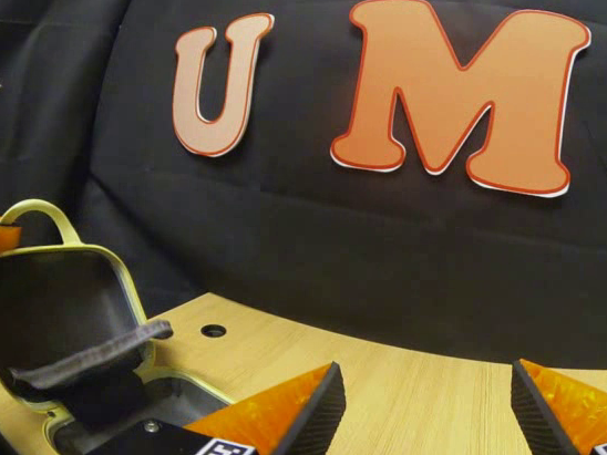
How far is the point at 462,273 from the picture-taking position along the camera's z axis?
50.7 cm

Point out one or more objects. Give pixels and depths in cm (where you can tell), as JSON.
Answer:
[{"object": "table", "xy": [431, 422], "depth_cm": 43.1}, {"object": "booth wall", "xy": [431, 268], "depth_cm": 53.1}, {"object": "suitcase", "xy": [54, 304]}]

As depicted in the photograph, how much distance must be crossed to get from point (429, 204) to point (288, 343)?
15.90 inches

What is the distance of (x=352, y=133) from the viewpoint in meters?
0.527

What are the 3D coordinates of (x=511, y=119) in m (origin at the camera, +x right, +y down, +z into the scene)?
(0.271, -0.169, 0.397)

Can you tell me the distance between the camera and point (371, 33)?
1.546 feet

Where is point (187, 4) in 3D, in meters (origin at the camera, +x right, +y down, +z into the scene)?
(-0.344, -0.582, 0.680)

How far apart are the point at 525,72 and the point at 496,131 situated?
0.107m

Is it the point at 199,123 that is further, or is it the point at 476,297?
the point at 199,123

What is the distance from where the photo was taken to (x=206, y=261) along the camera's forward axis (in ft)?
2.564

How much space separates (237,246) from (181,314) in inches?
9.33

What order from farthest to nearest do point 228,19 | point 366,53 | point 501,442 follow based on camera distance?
point 228,19 → point 366,53 → point 501,442

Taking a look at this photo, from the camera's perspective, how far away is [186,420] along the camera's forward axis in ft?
1.416

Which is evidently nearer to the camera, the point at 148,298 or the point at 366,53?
the point at 366,53

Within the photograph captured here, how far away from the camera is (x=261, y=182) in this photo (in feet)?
2.111

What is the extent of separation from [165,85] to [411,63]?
22.77 inches

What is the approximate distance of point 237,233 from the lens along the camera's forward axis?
2.325 feet

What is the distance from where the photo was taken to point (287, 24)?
21.61 inches
